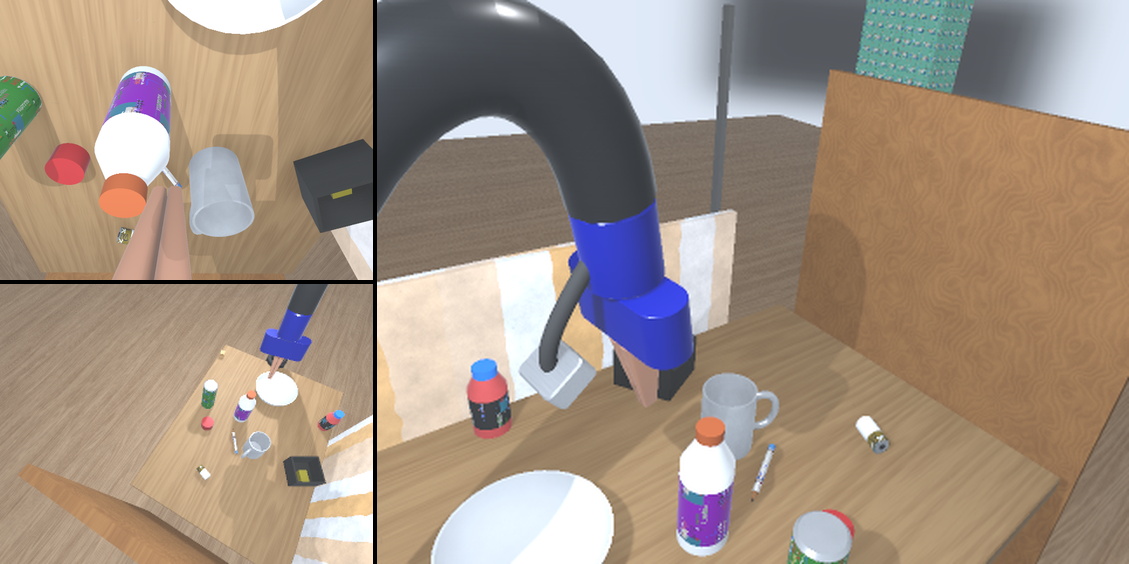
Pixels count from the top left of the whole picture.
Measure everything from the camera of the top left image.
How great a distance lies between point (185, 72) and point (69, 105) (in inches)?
5.62

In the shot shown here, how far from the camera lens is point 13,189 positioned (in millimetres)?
380

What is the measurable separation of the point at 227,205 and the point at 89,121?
213 mm

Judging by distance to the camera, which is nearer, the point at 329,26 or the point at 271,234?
the point at 329,26

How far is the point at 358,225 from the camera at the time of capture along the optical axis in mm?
614

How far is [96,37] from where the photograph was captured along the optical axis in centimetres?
25.0

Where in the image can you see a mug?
[218,185]

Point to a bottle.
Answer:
(134, 140)

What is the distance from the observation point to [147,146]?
7.06 inches

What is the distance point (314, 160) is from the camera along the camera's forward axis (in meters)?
0.35

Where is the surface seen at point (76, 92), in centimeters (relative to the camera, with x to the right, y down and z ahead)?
(-12.6, -5.4, 28.5)

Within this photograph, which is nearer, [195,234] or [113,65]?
[113,65]

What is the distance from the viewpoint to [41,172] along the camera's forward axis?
0.36 m

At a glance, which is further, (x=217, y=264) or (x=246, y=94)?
(x=217, y=264)

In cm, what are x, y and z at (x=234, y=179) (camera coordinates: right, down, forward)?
(5.7, 4.8, 29.8)

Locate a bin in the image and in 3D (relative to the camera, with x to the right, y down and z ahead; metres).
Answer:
[335, 178], at (0.190, 0.049, 0.318)

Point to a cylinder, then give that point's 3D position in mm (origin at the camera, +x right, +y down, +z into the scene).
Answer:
(67,164), at (-148, 30, 312)

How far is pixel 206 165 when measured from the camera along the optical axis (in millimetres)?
318

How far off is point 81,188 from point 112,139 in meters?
0.24

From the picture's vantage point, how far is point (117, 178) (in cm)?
15.9

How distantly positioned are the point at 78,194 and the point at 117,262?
0.22m
